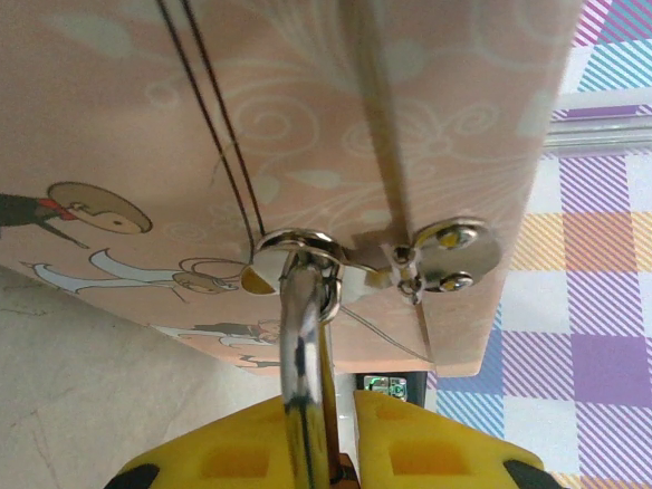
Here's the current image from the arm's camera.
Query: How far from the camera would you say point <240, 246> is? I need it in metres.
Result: 0.075 m
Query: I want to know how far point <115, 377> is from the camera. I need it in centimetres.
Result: 12.8 cm
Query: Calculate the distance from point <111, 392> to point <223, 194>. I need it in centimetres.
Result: 9.5 cm
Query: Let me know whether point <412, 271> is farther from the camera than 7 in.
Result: no
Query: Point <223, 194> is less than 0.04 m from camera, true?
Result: no
